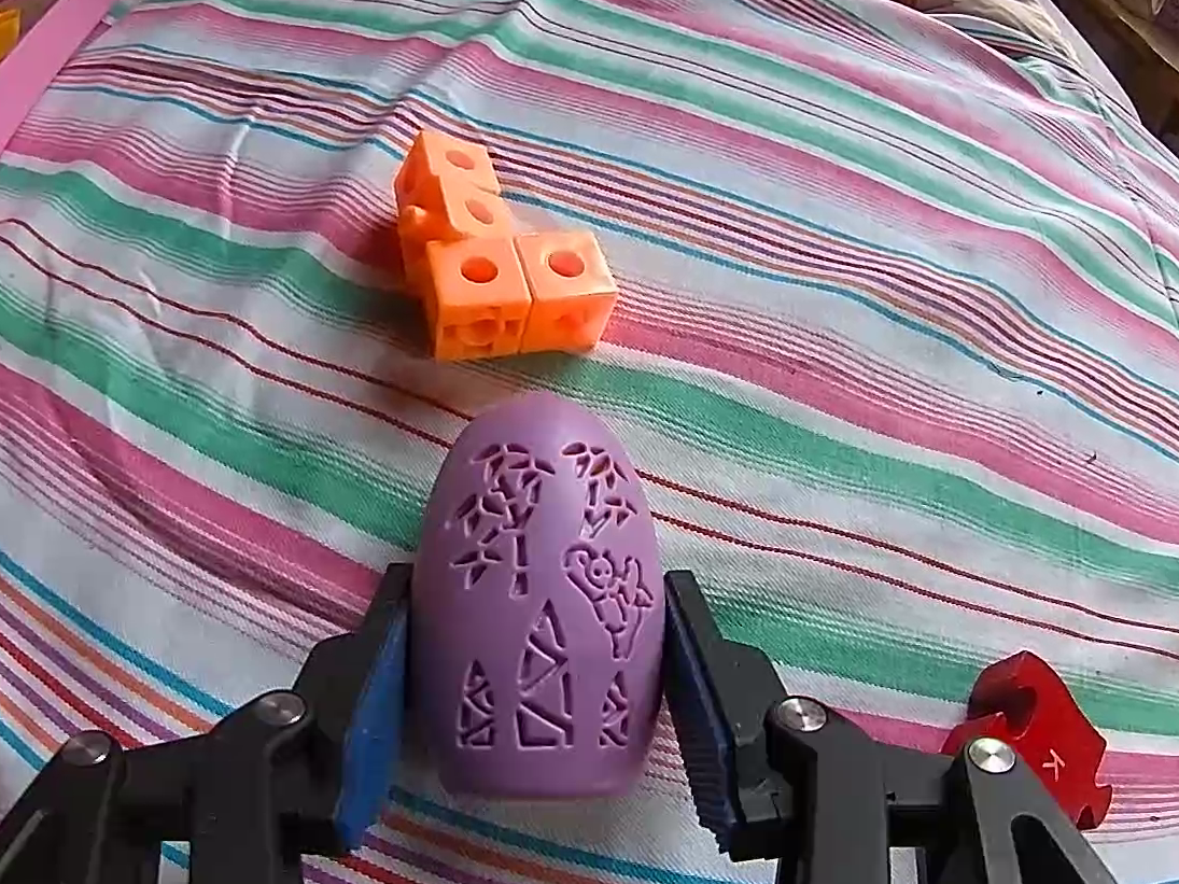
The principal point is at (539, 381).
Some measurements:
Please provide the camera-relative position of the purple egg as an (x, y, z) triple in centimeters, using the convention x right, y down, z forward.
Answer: (0.0, 2.9, 9.7)
